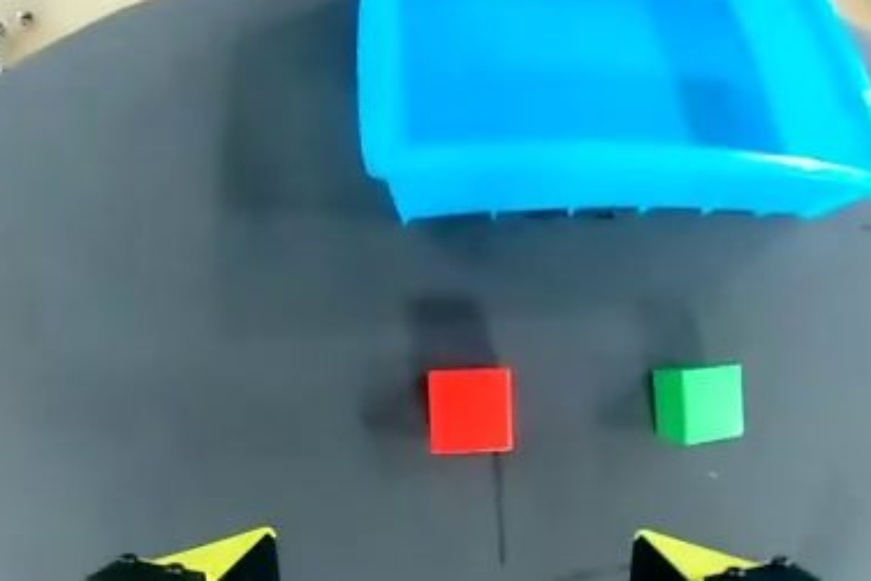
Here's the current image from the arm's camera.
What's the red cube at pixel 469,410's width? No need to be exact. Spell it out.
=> Three centimetres
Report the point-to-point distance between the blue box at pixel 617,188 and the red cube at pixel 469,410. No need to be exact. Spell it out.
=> Ten centimetres
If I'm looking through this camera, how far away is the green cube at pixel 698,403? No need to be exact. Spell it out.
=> Seventeen centimetres
